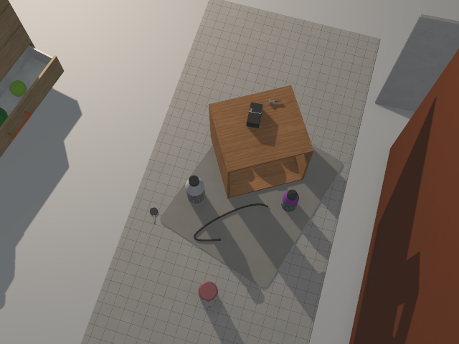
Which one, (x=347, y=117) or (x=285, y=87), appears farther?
(x=347, y=117)

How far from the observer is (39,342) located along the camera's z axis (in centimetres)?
240.0

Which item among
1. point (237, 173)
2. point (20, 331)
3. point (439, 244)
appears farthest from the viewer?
point (20, 331)

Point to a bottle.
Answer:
(195, 190)

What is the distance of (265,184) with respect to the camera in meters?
1.77

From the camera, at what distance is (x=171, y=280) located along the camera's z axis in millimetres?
1672

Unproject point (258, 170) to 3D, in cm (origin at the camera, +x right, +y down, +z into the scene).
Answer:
(9.2, -0.3, 178.5)

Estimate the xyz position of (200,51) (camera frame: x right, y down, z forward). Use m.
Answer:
(-0.100, -0.417, 1.951)

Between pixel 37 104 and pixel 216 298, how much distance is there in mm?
1508

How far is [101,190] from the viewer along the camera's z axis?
2642 millimetres

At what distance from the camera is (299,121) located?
159.7 centimetres

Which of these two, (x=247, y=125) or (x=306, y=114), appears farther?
(x=306, y=114)

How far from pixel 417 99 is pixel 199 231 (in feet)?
4.85

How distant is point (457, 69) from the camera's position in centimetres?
185.9

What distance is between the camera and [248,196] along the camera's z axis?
1762 mm

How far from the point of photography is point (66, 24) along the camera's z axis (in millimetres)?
2967

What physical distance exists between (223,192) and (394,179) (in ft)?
3.18

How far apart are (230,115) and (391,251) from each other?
0.89 meters
